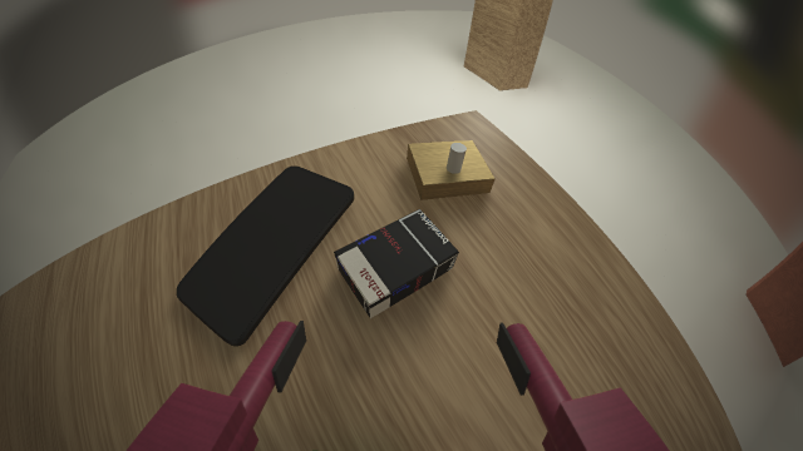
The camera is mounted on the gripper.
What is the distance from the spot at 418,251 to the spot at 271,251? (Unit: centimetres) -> 10.2 centimeters
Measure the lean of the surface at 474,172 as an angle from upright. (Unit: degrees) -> 90°
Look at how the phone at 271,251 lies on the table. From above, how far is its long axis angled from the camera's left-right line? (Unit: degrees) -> 64°
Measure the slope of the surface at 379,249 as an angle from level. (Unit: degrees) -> 0°
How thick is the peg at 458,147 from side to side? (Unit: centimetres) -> 1.3 centimeters
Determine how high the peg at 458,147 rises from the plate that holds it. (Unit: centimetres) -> 2.3 centimeters
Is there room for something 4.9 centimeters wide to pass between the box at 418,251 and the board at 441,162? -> no
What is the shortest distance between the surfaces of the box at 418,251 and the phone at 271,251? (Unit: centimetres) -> 2.2 centimeters
